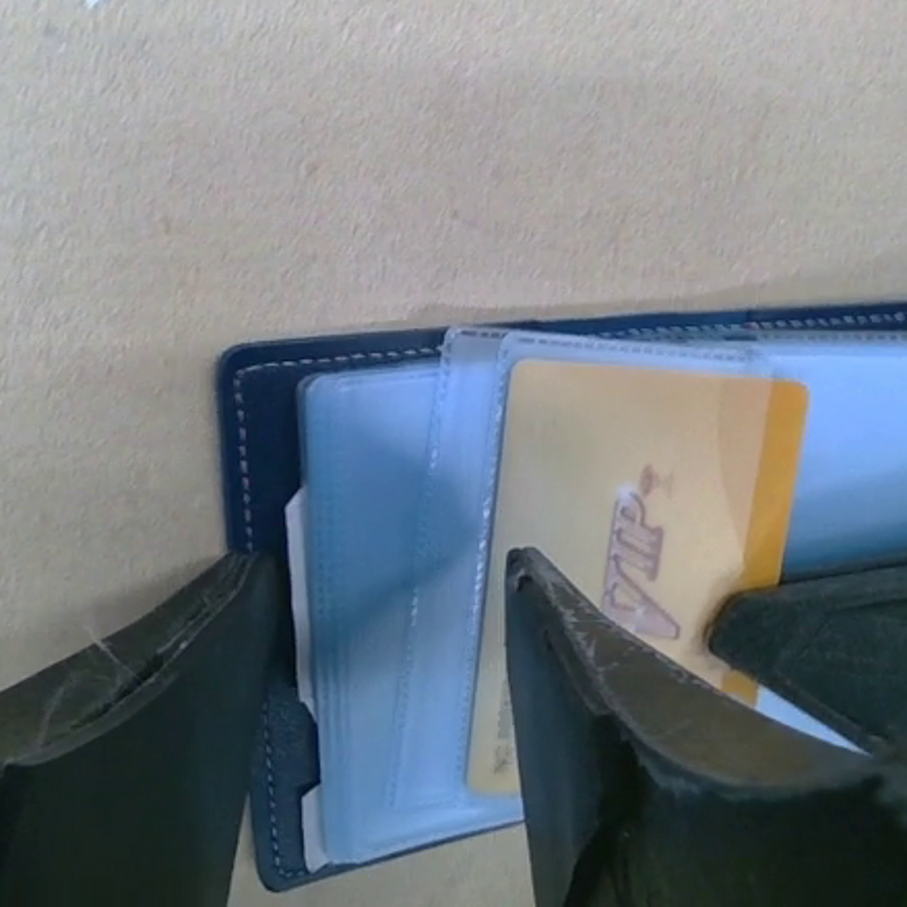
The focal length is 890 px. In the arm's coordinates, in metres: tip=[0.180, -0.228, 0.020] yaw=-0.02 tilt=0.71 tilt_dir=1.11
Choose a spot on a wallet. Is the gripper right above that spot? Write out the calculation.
Wallet: pixel (267, 370)
Where the gripper would land: (373, 556)
Error right in the picture: about -0.018 m
Error up in the picture: about 0.033 m
Picture right, in the arm's axes = (cos(yaw), sin(yaw)) = (cos(-0.02), sin(-0.02)) = (1.000, -0.020)
Picture up, in the arm's axes = (-sin(yaw), cos(yaw)) = (0.020, 1.000)
Move = error right * picture right + error up * picture up = -0.018 * (1.000, -0.020) + 0.033 * (0.020, 1.000) = (-0.017, 0.033) m
Goal = tip + move = (0.180, -0.228) + (-0.017, 0.033) = (0.163, -0.195) m
Length of the move = sqrt((-0.017)^2 + 0.033^2) = 0.037 m
Lined up (within 0.02 m)? 0.037 >= 0.02, so no
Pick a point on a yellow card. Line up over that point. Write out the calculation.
Yellow card: pixel (651, 453)
Where the gripper would land: (373, 556)
Error right in the picture: about 0.048 m
Error up in the picture: about 0.017 m
Picture right, in the arm's axes = (cos(yaw), sin(yaw)) = (cos(-0.02), sin(-0.02)) = (1.000, -0.020)
Picture up, in the arm's axes = (-sin(yaw), cos(yaw)) = (0.020, 1.000)
Move = error right * picture right + error up * picture up = 0.048 * (1.000, -0.020) + 0.017 * (0.020, 1.000) = (0.048, 0.016) m
Goal = tip + move = (0.180, -0.228) + (0.048, 0.016) = (0.228, -0.212) m
Length of the move = sqrt(0.048^2 + 0.016^2) = 0.051 m
Already lined up (within 0.02 m)? 0.051 >= 0.02, so no
